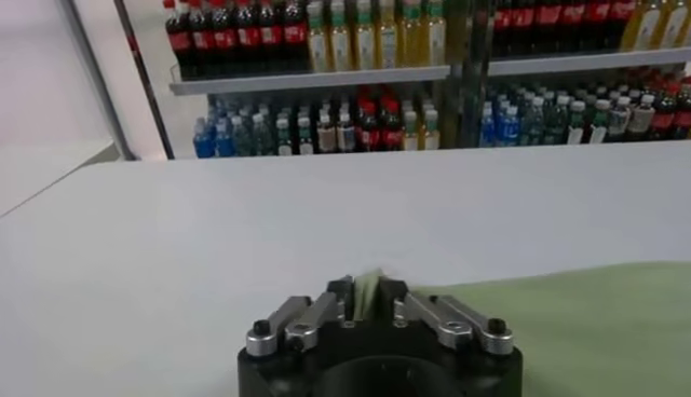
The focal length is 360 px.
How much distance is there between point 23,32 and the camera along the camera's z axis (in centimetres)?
151.2

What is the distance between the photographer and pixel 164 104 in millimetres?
1158

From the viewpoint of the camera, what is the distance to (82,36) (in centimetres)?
159.0

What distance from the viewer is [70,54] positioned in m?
1.60

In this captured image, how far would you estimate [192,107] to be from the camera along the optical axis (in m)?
1.19

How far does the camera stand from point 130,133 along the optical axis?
6.251ft

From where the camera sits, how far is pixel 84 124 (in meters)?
1.78

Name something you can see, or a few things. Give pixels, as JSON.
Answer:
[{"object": "bottle shelves", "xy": [324, 76]}]

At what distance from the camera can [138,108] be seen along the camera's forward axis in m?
1.82
